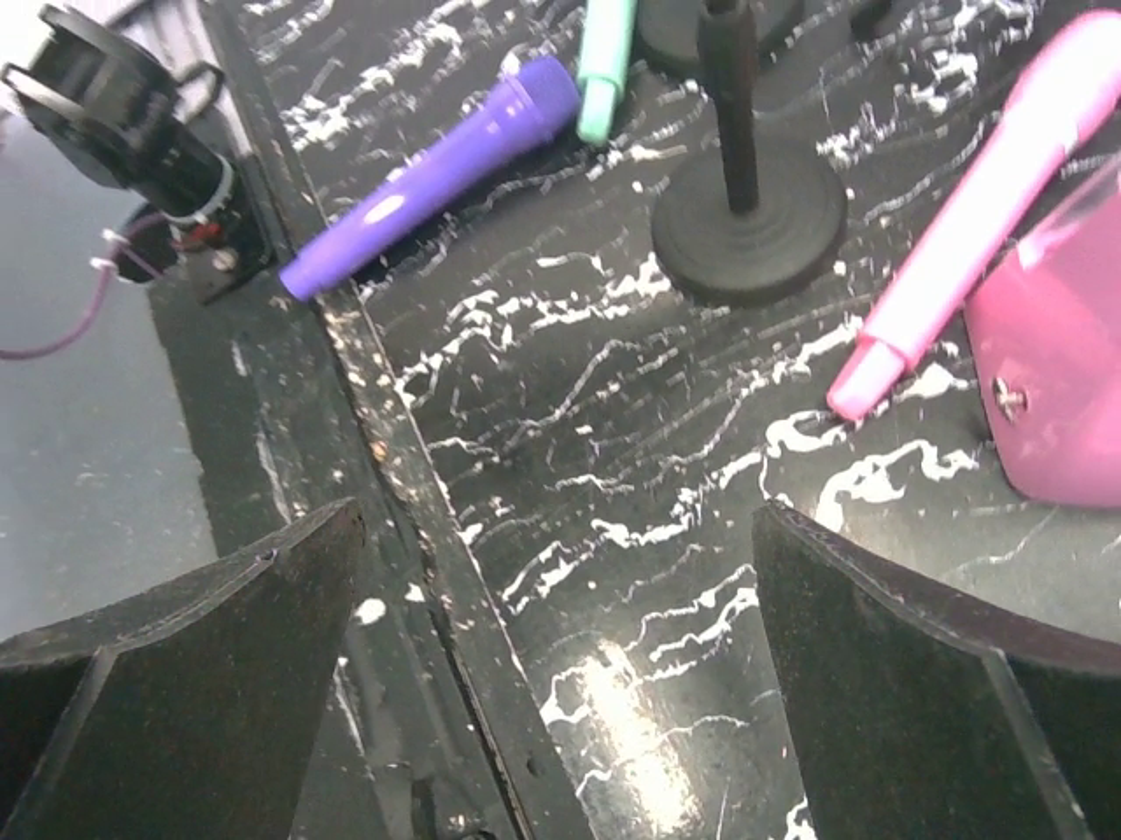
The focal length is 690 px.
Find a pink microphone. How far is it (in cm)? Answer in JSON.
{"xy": [981, 210], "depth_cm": 32.7}
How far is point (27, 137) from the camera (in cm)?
68.4
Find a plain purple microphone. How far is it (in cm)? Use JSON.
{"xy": [431, 175], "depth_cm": 44.7}
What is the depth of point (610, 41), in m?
0.44
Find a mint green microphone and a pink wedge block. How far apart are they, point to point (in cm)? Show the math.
Mint green microphone: pixel (606, 62), depth ≈ 43.8 cm
Pink wedge block: pixel (1051, 385), depth ≈ 26.8 cm
Difference across the image ≈ 27.3 cm
Depth difference = 43.8 - 26.8 = 17.0 cm
Distance = sqrt(difference across the image^2 + depth difference^2) = sqrt(27.3^2 + 17.0^2) = 32.2 cm
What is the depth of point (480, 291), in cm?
44.3
